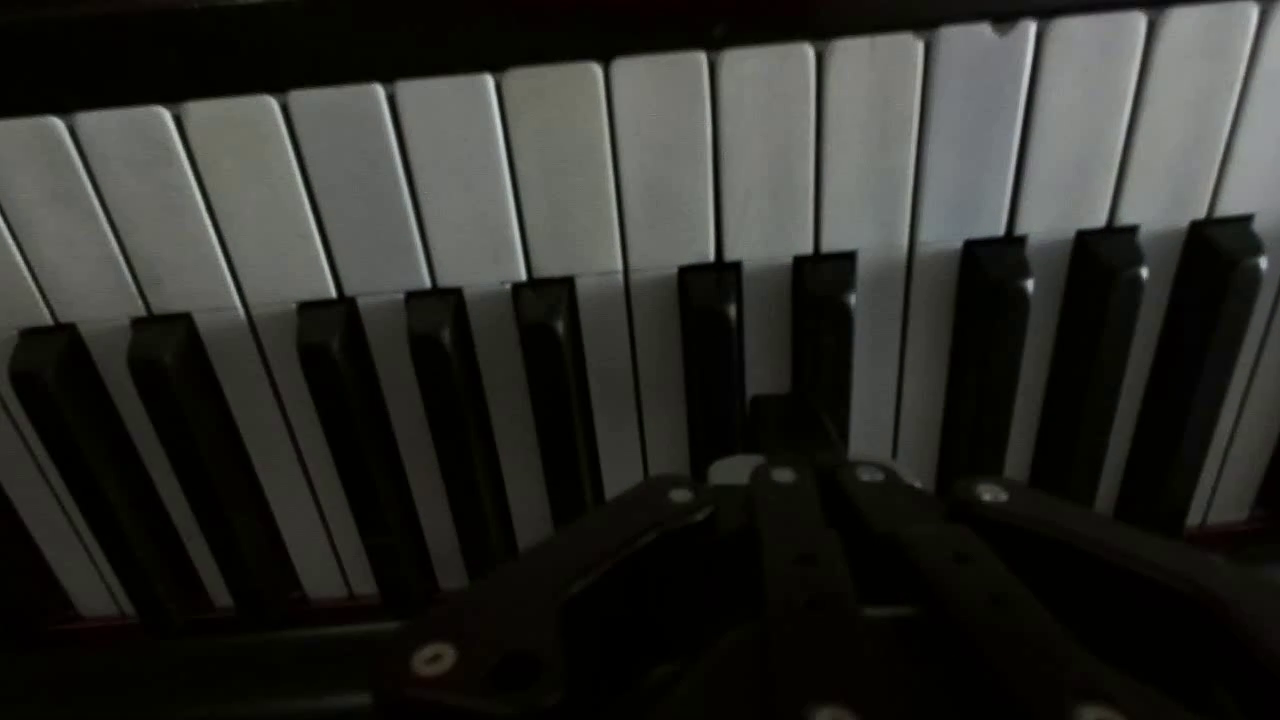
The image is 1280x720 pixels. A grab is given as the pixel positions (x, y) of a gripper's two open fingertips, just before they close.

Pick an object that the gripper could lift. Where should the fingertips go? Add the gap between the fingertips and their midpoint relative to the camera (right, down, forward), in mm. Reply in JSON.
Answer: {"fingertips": [[1057, 508], [1107, 201]], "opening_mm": 89, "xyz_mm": [112, 2, 189]}

